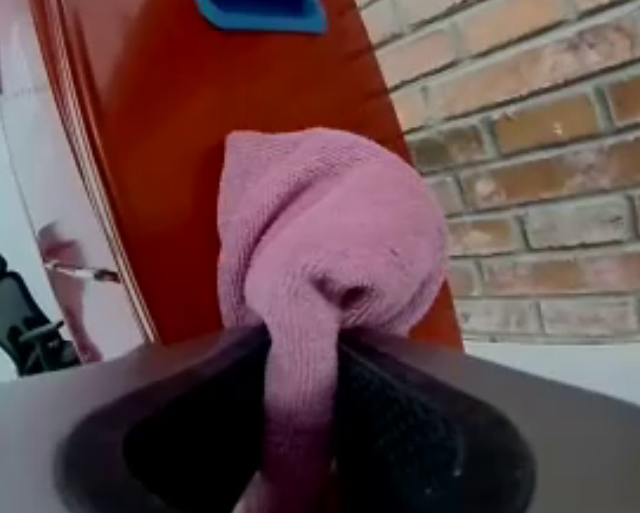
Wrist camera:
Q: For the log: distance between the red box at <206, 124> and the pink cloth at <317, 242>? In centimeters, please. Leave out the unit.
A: 5.8
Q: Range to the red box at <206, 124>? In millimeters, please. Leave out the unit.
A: 115
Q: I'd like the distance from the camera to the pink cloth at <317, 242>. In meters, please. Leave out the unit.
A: 0.103
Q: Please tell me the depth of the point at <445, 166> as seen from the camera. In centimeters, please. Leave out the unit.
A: 41.8
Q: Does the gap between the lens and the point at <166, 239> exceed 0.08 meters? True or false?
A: True
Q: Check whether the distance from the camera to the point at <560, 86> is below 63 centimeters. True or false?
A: True
